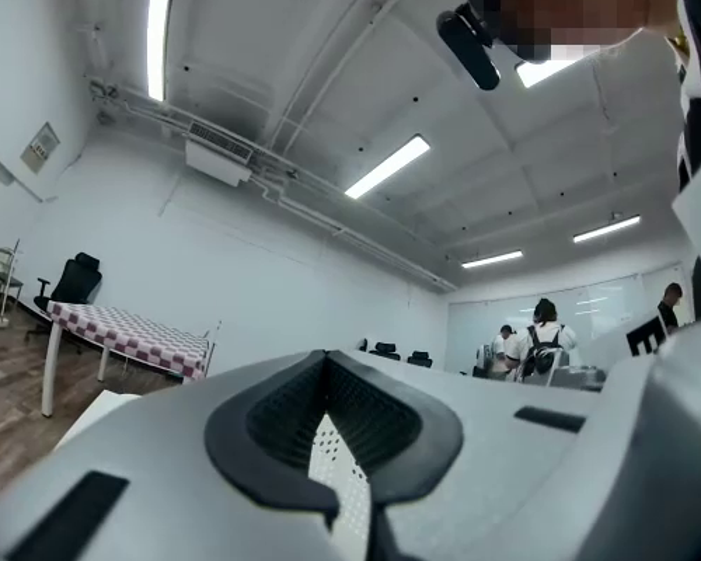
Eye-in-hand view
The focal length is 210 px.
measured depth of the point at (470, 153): 103 inches
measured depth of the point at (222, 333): 106 inches
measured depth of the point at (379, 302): 176 inches
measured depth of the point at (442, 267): 228 inches
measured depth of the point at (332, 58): 59 inches
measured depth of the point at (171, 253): 92 inches
